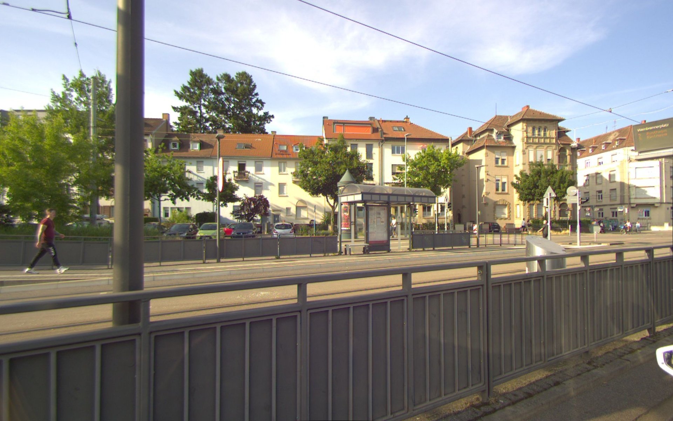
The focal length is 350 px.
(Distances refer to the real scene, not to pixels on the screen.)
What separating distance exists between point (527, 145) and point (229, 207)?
43.4 meters

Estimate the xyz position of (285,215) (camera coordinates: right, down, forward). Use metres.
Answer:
(-7.45, 0.28, 48.19)

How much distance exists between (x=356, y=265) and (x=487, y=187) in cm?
4535

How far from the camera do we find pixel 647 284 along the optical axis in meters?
3.90

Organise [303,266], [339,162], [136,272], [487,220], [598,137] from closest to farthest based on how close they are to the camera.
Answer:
[136,272], [303,266], [339,162], [487,220], [598,137]

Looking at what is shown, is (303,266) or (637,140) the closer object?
(637,140)

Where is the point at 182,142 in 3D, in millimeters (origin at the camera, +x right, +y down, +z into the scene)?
(-22017, -9437, 48506)

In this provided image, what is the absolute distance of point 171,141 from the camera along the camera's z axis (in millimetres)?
48669

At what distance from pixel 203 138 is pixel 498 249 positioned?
44785 mm

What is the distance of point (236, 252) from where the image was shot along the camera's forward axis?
1320 cm

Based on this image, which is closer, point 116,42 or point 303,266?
point 116,42

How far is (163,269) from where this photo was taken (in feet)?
31.7

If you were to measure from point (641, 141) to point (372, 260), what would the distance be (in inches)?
324

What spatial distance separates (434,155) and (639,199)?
1846 inches

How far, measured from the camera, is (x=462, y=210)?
56225 millimetres

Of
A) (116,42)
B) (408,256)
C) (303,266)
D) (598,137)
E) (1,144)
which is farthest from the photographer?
(598,137)

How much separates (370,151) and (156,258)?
4060 cm

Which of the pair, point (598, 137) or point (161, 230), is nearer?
point (161, 230)

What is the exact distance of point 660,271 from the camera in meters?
4.14

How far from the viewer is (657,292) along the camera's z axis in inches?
163

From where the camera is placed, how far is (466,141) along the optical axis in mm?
56554

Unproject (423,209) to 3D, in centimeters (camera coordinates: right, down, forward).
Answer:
(1186, -41, 4868)

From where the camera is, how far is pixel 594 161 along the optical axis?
68472 mm
